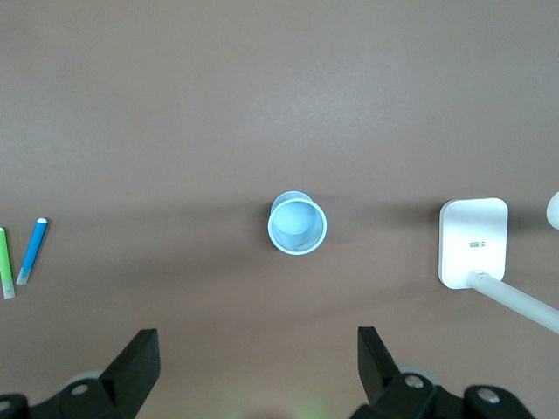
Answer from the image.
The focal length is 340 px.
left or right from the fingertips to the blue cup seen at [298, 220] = right
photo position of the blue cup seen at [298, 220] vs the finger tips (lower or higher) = higher
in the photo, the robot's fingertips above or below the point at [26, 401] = above
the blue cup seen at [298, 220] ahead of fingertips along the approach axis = 42.5 cm
